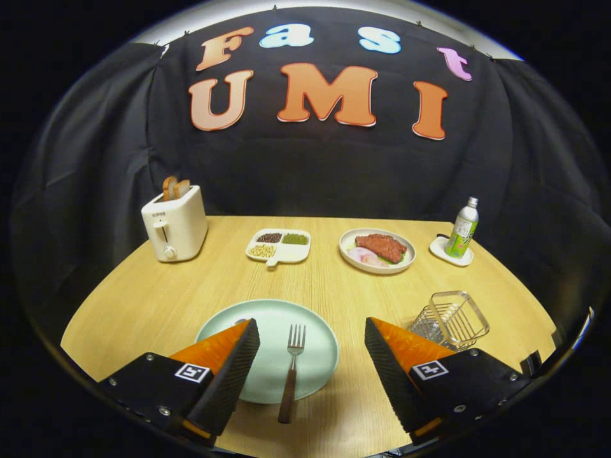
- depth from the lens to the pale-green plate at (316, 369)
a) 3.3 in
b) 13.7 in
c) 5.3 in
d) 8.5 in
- d) 8.5 in
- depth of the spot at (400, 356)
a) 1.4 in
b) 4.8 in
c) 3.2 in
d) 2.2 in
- c) 3.2 in
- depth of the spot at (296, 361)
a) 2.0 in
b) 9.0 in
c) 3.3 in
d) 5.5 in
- b) 9.0 in
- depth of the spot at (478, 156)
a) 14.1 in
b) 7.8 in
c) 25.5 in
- c) 25.5 in
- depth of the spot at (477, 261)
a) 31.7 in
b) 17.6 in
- b) 17.6 in
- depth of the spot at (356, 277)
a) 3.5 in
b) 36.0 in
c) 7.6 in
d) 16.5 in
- d) 16.5 in
